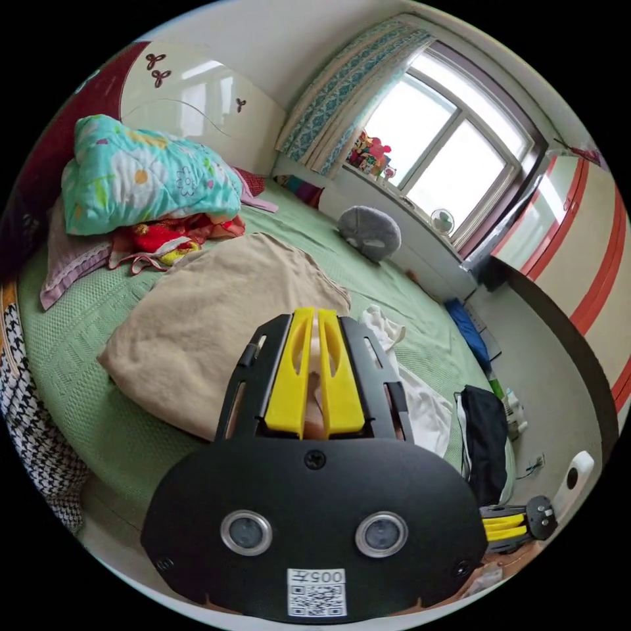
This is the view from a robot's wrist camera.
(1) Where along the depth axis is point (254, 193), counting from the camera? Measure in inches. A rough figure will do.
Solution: 39 inches
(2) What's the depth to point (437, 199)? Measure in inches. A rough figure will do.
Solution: 61 inches
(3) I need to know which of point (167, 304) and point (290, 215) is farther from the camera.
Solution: point (290, 215)
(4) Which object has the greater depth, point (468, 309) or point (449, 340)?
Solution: point (468, 309)
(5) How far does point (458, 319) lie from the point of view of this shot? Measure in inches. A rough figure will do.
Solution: 64 inches
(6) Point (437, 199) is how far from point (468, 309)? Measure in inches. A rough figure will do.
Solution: 53 inches
